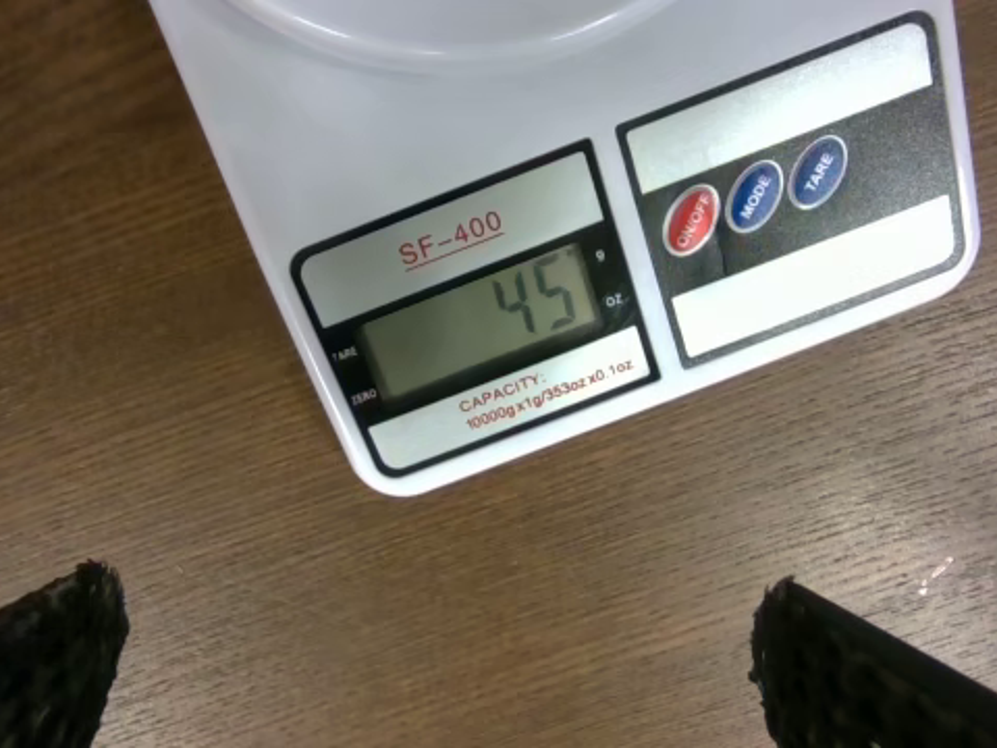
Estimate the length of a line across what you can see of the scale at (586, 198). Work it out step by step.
Real size ≈ 16.2 cm
Opposite edges: (254, 248), (977, 248)
Size in pixels = 977 − 254 = 723 px
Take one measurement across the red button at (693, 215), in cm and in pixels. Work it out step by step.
Real size ≈ 1.6 cm
Opposite edges: (675, 253), (709, 185)
Size in pixels = √((709 − 675)² + (253 − 185)²) = 76 px
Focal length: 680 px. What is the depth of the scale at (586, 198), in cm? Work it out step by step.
Depth = focal length × real size / size in pixels = 680 × 16.2 / 723 = 15.2 cm
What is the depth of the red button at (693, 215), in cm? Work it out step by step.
Depth = focal length × real size / size in pixels = 680 × 1.6 / 76 = 14.3 cm
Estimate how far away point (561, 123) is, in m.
0.14
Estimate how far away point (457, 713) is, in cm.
18.6
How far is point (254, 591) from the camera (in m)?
0.18
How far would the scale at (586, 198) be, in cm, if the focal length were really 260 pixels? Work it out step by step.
Depth = focal length × real size / size in pixels = 260 × 16.2 / 723 = 5.8 cm
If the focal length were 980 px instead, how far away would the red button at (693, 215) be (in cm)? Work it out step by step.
Depth = focal length × real size / size in pixels = 980 × 1.6 / 76 = 20.6 cm
